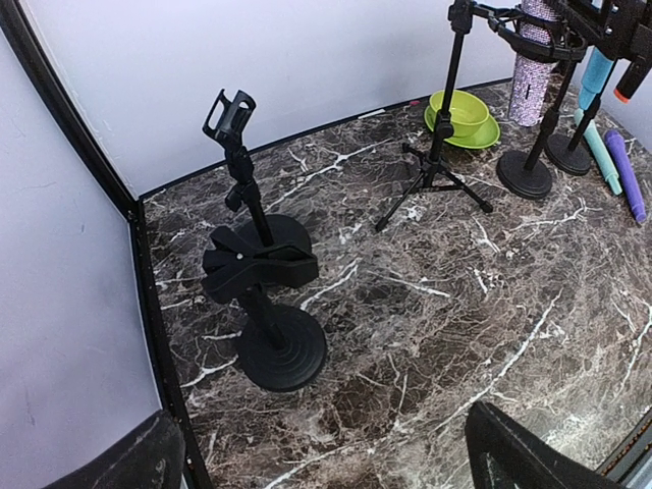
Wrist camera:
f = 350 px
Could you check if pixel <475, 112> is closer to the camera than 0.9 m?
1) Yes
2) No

1

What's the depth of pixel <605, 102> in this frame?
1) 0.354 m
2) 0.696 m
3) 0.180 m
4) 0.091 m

2

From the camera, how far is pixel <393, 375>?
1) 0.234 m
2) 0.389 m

2

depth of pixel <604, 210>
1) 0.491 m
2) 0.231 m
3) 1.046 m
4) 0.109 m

1

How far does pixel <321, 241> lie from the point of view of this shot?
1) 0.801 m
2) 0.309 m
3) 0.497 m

3

